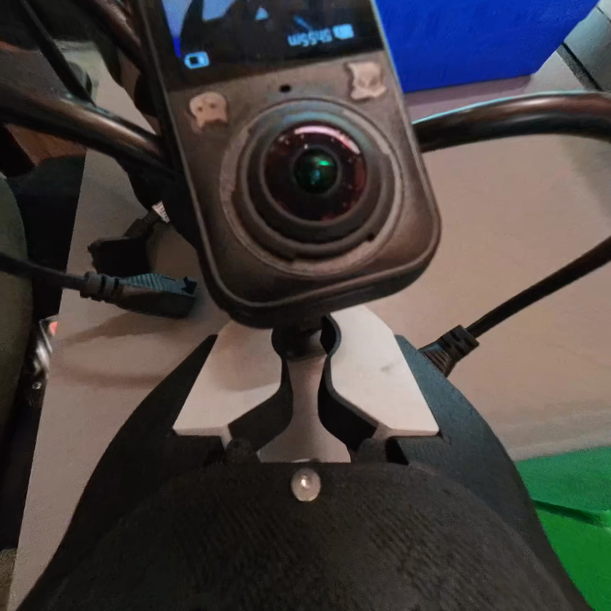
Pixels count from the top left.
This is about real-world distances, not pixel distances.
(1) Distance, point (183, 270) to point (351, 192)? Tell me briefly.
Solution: They're about 21.1 cm apart.
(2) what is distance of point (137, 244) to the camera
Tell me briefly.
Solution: Maybe 20.0 cm.
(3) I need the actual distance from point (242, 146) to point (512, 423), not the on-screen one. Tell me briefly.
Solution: Around 24.3 cm.
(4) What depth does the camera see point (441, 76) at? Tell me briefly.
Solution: Somewhere near 29.6 cm.
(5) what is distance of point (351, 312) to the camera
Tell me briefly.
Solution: 10.7 cm, roughly.
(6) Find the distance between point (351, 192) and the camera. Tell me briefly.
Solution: About 4.3 cm from the camera.
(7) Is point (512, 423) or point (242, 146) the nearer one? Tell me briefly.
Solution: That's point (242, 146).
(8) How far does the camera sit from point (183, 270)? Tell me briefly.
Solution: 22.1 cm from the camera.
